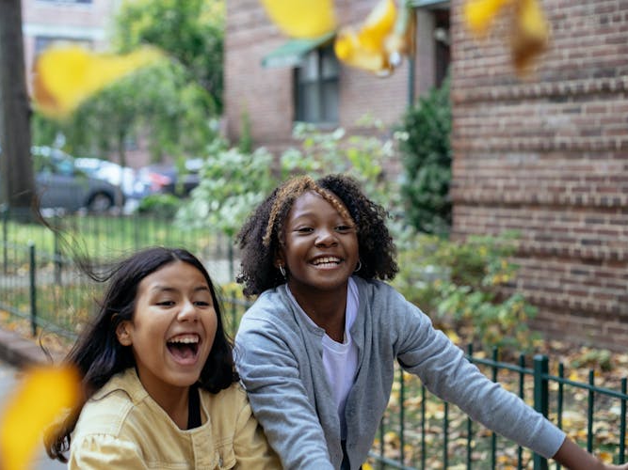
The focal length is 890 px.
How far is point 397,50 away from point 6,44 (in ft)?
22.1

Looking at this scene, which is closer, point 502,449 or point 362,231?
point 362,231

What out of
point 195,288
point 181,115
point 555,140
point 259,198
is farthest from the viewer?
point 181,115

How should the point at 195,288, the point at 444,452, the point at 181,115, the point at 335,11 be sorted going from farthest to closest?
the point at 181,115 > the point at 335,11 > the point at 444,452 > the point at 195,288

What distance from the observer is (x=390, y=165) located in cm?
1324

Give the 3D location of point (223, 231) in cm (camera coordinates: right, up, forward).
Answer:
(-95, 3, 926)

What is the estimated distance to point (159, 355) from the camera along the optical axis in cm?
215

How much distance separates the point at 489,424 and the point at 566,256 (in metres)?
4.94

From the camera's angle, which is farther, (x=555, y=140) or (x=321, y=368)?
(x=555, y=140)

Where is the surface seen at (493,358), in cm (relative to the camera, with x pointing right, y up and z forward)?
(76, -52, 374)

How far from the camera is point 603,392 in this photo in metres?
3.30

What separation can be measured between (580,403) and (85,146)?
15.7m

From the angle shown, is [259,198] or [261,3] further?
[261,3]

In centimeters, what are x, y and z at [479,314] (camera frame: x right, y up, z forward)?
(121, -58, 650)

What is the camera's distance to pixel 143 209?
16035mm

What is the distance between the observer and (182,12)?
81.8ft

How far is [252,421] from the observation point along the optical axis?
2327 mm

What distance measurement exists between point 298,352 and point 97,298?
581 millimetres

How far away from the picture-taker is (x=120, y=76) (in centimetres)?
1951

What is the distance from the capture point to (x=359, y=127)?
14.1 meters

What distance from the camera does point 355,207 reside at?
100 inches

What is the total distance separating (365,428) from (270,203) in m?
0.70

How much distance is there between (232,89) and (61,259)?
10.0 m
